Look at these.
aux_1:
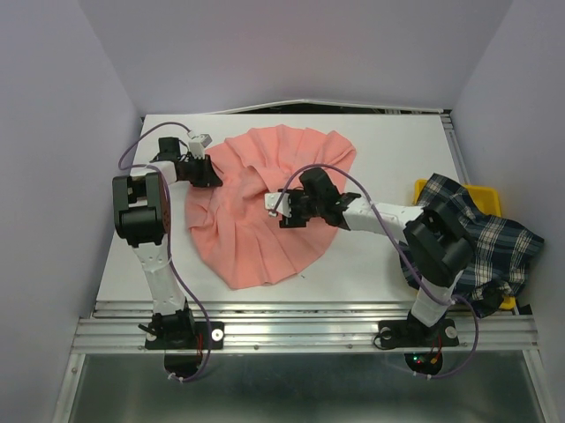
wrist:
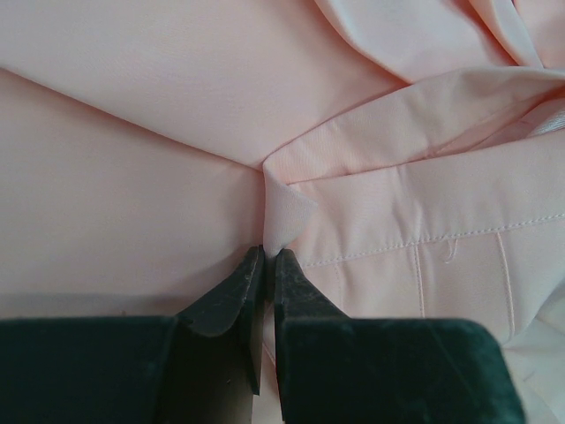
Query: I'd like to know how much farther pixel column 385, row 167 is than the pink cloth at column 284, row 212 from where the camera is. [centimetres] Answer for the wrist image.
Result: ~3 centimetres
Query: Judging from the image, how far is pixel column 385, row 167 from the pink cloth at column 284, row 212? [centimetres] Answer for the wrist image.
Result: ~6 centimetres
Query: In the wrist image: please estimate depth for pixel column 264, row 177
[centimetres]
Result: ~15 centimetres
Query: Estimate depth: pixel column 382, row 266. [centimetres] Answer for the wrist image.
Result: ~17 centimetres
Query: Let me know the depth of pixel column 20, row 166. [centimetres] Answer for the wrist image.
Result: ~11 centimetres
